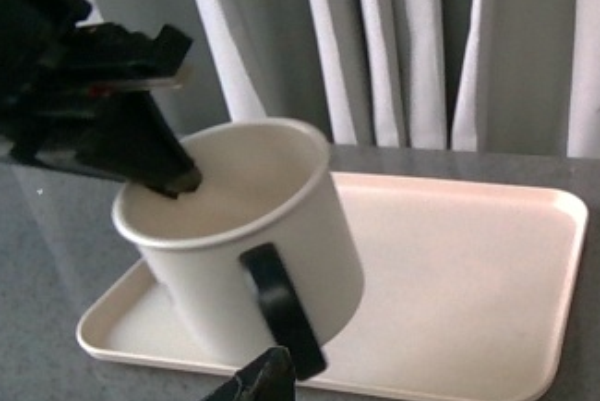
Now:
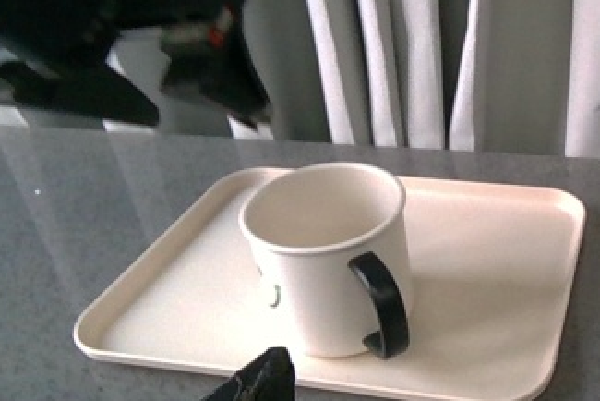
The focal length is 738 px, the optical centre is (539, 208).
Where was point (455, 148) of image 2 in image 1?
[457, 149]
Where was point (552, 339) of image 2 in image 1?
[555, 339]
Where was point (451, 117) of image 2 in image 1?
[453, 117]
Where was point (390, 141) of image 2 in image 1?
[392, 141]
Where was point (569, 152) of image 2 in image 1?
[571, 153]
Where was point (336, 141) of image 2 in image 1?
[339, 141]
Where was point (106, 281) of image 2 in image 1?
[108, 281]
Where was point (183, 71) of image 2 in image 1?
moved
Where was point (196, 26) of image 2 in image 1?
moved
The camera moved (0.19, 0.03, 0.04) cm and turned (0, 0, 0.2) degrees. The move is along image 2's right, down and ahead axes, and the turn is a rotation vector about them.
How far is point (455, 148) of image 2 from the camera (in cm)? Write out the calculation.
In image 1: (457, 149)
Lens distortion: small
With the camera's turn undone = (457, 149) rotated by (0, 0, -0.2) degrees = (457, 149)
Shift in x = 457 - 455 = 2 px, too small to triangulate
Estimated depth ~ 67.4 cm
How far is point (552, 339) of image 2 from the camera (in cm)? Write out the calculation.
In image 1: (555, 339)
Lens distortion: small
With the camera's turn undone = (555, 339) rotated by (0, 0, -0.2) degrees = (555, 339)
Shift in x = 555 - 552 = 3 px, too small to triangulate
Estimated depth ~ 45.1 cm
